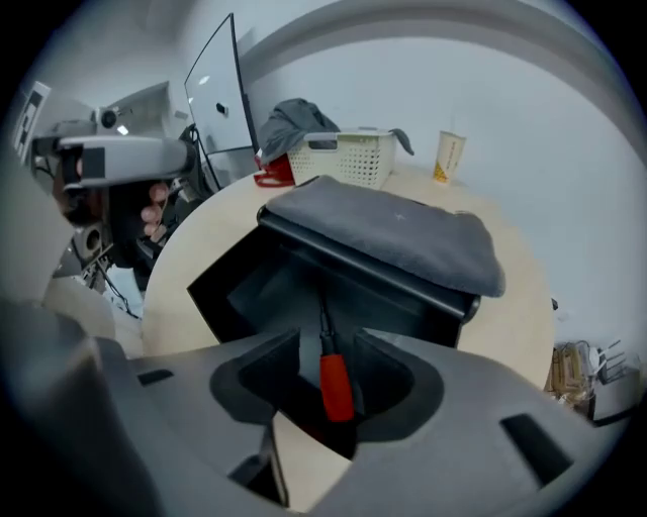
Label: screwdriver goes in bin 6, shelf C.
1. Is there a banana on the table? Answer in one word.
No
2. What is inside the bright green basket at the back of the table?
The basket is cream, not green; it holds grey cloth.
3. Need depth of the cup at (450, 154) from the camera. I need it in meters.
0.321
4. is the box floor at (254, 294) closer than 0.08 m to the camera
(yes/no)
no
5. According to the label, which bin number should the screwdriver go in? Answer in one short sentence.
The screwdriver should go in bin 6.
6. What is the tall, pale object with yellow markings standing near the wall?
A paper cup
